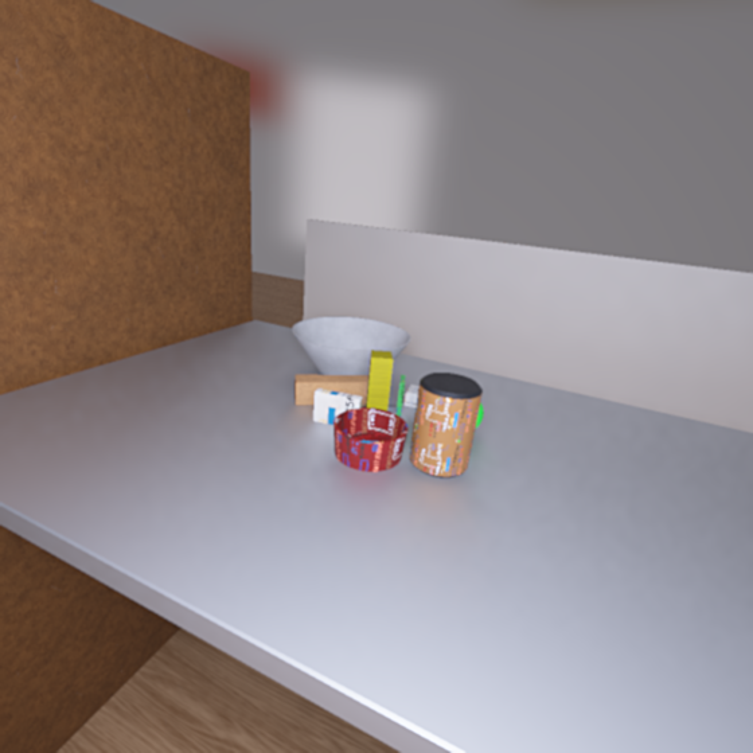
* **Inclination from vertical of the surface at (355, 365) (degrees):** 34°
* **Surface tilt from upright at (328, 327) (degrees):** 32°
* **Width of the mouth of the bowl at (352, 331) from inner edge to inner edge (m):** 0.211 m
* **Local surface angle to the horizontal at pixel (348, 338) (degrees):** 56°
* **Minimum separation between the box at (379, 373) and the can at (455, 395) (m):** 0.069 m
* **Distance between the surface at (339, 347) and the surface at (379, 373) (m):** 0.304 m
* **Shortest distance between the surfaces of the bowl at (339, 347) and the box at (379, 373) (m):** 0.081 m
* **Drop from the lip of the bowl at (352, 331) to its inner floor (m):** 0.067 m
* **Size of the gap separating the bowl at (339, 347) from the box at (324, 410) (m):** 0.108 m
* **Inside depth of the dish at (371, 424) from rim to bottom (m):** 0.034 m
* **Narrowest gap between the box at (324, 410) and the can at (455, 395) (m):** 0.088 m
